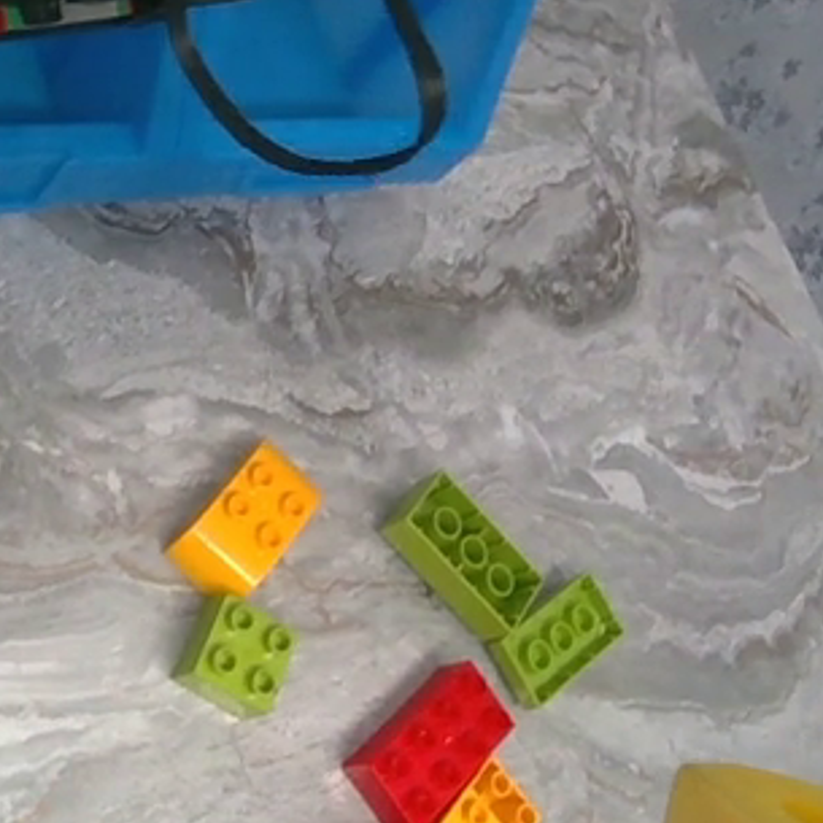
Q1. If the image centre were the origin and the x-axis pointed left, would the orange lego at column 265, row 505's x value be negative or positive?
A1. Positive

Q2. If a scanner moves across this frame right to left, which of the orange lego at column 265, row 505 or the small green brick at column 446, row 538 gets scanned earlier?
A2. The small green brick

